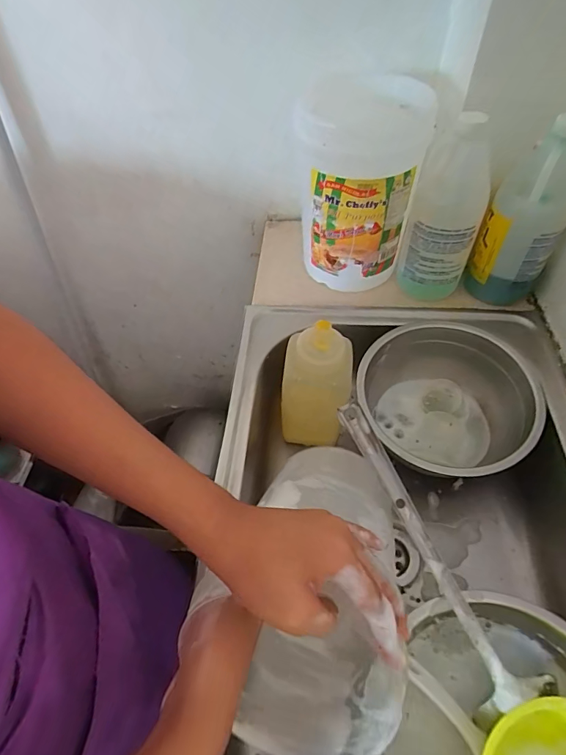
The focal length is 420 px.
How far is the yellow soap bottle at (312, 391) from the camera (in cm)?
50.9
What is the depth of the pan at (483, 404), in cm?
55.6
